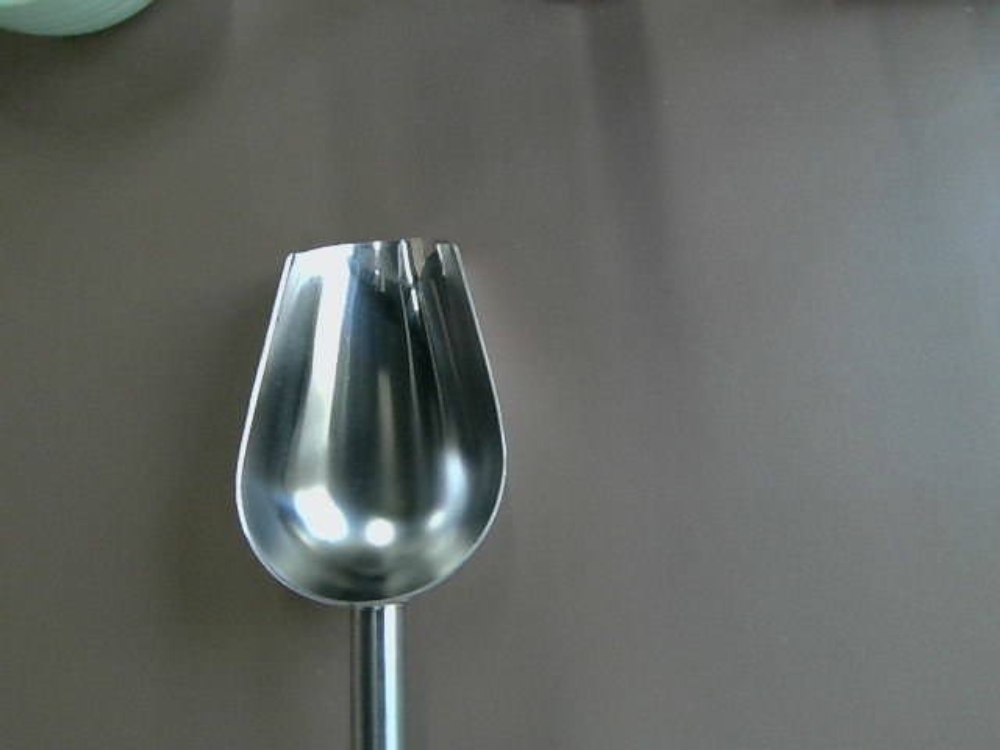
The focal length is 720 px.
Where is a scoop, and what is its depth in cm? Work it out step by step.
Position in the image: (372, 453)
Endpoints: (239, 460), (494, 515)
Span in the image = √((494 − 239)² + (515 − 460)²) = 261 px
Real span ≈ 9.5 cm
Distance from the camera = focal length × real span ÷ span in the image = 720 × 9.5 ÷ 261 = 26.2 cm
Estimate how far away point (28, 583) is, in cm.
30.0
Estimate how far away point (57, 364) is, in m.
0.311
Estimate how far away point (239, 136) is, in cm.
31.9
